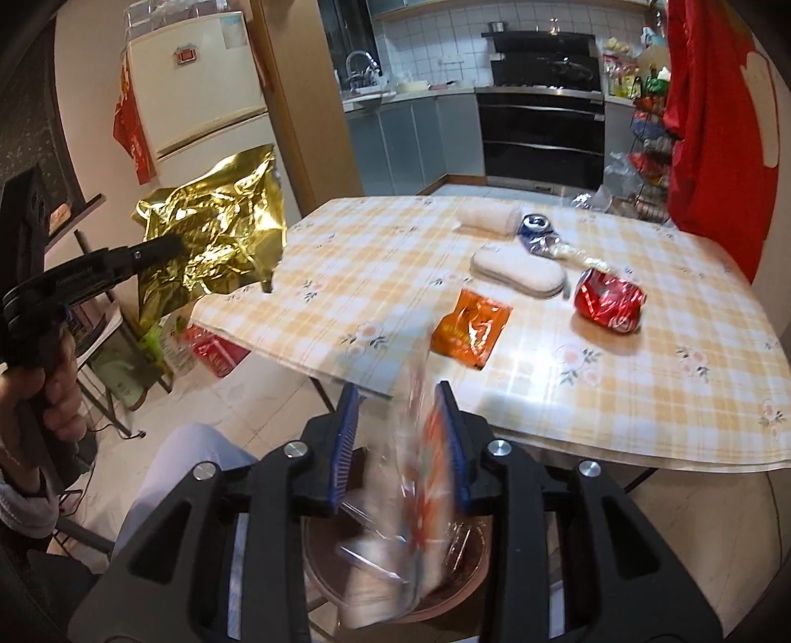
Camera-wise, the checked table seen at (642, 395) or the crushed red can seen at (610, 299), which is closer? checked table
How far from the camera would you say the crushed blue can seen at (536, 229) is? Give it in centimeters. 50.6
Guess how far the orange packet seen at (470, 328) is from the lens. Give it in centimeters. 37.4
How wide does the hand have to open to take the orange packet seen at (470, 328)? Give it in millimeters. 73
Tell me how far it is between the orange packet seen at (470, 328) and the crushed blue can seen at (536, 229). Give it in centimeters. 27.6
